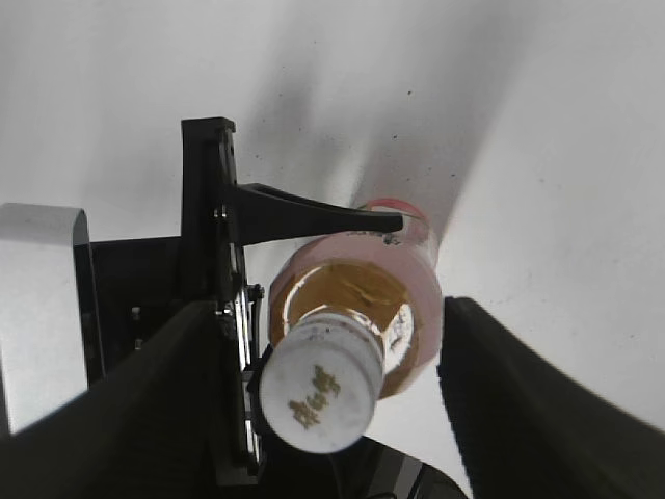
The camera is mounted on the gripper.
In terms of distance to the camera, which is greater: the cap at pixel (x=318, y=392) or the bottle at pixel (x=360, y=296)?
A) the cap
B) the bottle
B) the bottle
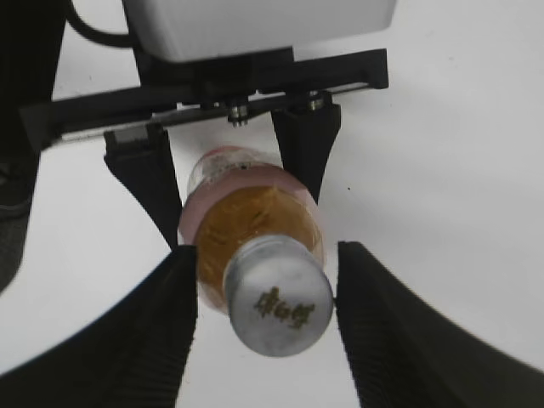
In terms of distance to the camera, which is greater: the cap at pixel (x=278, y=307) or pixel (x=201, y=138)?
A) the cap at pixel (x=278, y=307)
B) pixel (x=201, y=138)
B) pixel (x=201, y=138)
